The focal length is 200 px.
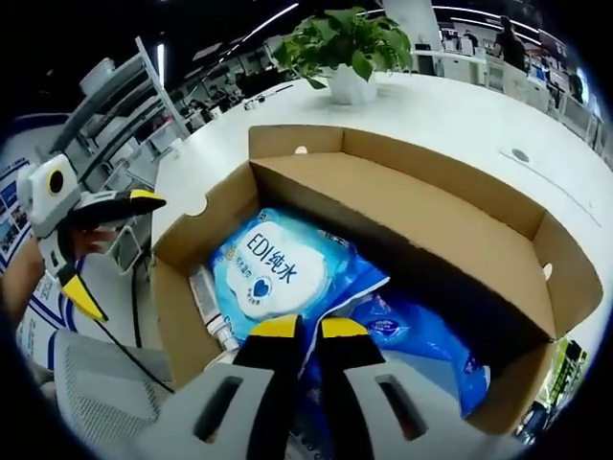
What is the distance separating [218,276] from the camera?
0.184 meters

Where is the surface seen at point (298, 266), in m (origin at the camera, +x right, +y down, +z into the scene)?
(-0.007, 0.029, 0.144)

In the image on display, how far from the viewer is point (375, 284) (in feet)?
0.364

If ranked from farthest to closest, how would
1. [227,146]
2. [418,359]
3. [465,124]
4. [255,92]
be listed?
1. [255,92]
2. [227,146]
3. [465,124]
4. [418,359]

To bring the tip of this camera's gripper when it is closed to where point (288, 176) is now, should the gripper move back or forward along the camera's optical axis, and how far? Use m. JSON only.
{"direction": "forward", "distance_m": 0.030}

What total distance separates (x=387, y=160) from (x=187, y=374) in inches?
11.70

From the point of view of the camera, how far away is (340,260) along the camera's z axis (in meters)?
0.133

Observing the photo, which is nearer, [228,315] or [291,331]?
[291,331]

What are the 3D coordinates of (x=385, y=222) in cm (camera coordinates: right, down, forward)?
(4.1, -0.2, 10.2)

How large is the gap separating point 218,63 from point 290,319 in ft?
22.263

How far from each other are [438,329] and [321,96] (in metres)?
0.785

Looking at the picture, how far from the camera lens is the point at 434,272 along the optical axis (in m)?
0.086

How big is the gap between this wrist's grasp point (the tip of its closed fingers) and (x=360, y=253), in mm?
45

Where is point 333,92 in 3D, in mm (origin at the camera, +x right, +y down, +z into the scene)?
(76, -391, 493)

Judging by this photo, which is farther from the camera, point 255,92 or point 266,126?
point 255,92

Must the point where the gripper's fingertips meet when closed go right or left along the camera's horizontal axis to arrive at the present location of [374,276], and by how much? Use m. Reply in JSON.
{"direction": "right", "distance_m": 0.028}

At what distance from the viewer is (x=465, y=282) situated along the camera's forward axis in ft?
0.233

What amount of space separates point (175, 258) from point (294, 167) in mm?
166

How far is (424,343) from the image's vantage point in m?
0.082

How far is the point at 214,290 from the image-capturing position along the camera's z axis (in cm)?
18.6

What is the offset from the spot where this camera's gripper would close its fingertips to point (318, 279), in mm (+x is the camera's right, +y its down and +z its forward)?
(-4, -20, 4)

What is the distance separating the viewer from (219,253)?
210mm

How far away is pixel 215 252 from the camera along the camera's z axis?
0.217m

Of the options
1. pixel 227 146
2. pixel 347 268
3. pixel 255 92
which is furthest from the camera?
pixel 255 92

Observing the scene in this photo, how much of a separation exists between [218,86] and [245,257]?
6496mm

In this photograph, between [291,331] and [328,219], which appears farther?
[328,219]

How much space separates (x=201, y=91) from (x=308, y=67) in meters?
6.142
